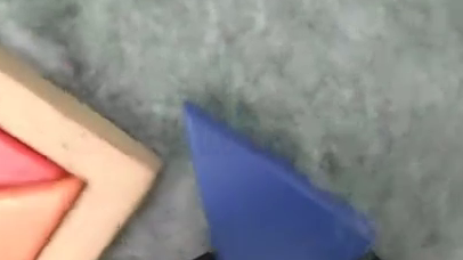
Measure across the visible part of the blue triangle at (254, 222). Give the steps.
True size ≈ 2.8 cm
Edges: (208, 235), (338, 200)
Size in pixels = √((338 - 208)² + (235 - 200)²) = 135 px
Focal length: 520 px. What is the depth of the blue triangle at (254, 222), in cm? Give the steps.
Depth = focal length × true size / size in pixels = 520 × 2.8 / 135 = 10.8 cm
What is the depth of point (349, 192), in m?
0.11
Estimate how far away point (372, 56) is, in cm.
9.8
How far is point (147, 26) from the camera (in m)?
0.10
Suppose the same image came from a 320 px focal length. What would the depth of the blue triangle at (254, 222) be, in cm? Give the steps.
Depth = focal length × true size / size in pixels = 320 × 2.8 / 135 = 6.6 cm
